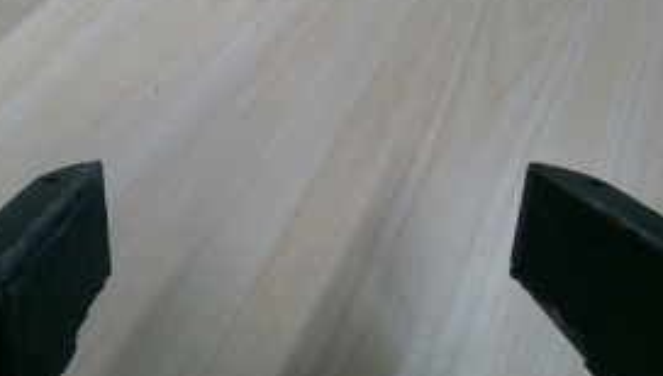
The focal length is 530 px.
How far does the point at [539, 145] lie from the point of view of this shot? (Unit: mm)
171 millimetres
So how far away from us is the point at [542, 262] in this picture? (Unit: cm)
9.6 centimetres
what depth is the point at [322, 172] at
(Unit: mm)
148 millimetres
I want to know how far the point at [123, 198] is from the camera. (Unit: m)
0.131 metres
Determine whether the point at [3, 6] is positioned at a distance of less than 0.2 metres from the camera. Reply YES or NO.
YES
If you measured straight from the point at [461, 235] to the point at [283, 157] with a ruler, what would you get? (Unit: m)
0.053 metres
